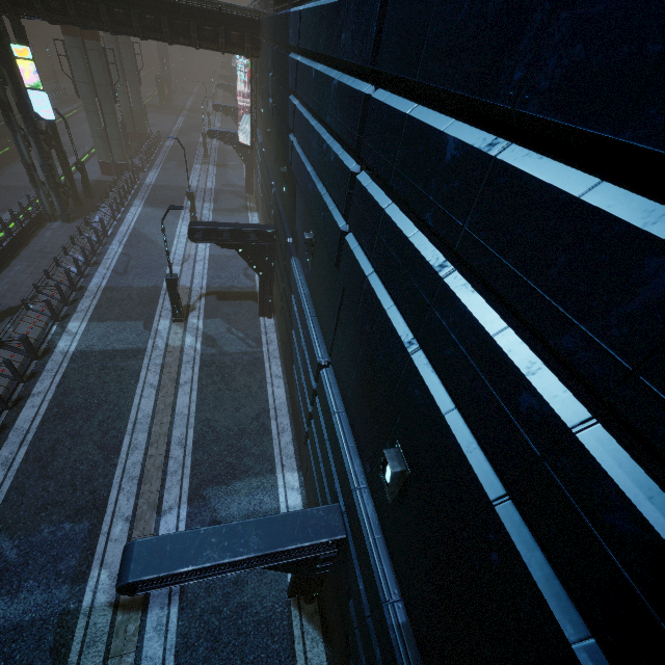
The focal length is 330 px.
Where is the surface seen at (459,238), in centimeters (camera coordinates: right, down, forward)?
(99, -73, 260)

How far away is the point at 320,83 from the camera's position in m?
6.44

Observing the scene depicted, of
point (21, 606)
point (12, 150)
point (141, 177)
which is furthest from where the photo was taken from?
point (12, 150)

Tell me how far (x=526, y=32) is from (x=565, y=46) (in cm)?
36

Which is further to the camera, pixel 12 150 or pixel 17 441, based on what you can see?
pixel 12 150

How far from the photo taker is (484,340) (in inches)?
93.4

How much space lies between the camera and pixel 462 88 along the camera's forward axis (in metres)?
2.50

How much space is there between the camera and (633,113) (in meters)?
1.44

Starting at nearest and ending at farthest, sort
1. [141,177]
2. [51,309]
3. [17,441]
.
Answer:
[17,441] → [51,309] → [141,177]

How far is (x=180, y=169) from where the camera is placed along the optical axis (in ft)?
107

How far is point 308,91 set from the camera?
7508 millimetres

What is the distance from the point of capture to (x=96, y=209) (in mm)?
23875

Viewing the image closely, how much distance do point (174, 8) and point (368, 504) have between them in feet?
75.4

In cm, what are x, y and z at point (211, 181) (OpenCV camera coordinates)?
(-1149, -1434, 3155)

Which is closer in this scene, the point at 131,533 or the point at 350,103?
the point at 350,103

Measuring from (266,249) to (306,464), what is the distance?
9231 millimetres

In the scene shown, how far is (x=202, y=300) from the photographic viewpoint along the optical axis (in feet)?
58.6

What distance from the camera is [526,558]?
2.11 metres

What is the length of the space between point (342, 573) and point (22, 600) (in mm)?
8260

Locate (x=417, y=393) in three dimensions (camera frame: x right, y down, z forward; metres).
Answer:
(0.85, 0.61, 3.32)

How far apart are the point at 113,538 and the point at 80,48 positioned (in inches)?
1242

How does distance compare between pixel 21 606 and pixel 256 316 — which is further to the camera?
pixel 256 316

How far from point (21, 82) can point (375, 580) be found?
29137 mm
